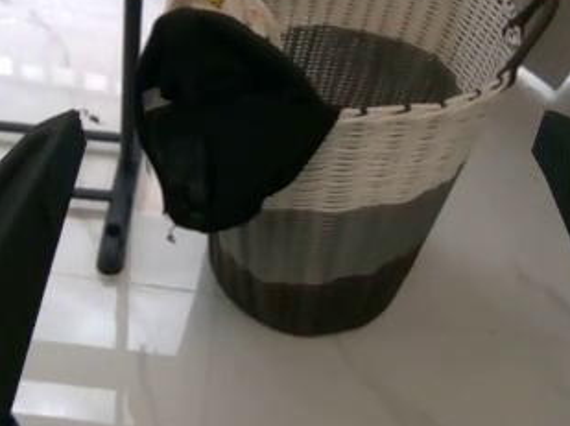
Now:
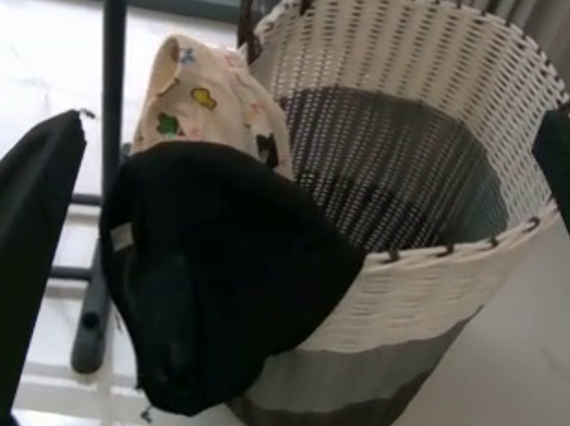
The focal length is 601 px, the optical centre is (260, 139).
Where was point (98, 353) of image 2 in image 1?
[120, 258]
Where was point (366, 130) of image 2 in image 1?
[352, 65]
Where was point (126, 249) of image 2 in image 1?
[154, 111]
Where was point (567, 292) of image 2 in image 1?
[536, 219]
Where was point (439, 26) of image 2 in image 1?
out of view
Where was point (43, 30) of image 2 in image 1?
out of view
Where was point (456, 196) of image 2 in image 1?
hidden
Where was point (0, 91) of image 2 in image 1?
[24, 48]
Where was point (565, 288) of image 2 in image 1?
[534, 216]
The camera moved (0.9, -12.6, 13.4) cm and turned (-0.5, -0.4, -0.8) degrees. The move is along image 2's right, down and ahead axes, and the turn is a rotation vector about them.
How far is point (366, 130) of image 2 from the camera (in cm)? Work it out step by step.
Match in image 1: (352, 65)
Lens distortion: small
Without the rotation = (352, 65) rotated by (0.5, 0.4, 0.8) degrees = (357, 61)
Parallax in y = 61 - 130 = -69 px
Pixels from centre = 61 - 139 = -78 px
Depth = (focal length × move down - pixels from centre × move ahead) / parallax = (601 × (-12.6) - (-78) × 13.4) / (-69) = (-7572.6 - (-1045.2)) / (-69) = -6527.4 / (-69) = 94.6 cm
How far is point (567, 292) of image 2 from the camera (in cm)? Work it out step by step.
Match in image 1: (536, 219)
Lens distortion: small
Without the rotation = (536, 219) rotated by (0.5, 0.4, 0.8) degrees = (540, 218)
Parallax in y = 218 - 292 = -74 px
Pixels from centre = 218 - 139 = 79 px
Depth = (focal length × move down - pixels from centre × move ahead) / parallax = (601 × (-12.6) - 79 × 13.4) / (-74) = (-7572.6 - 1058.6) / (-74) = -8631.2 / (-74) = 116.6 cm
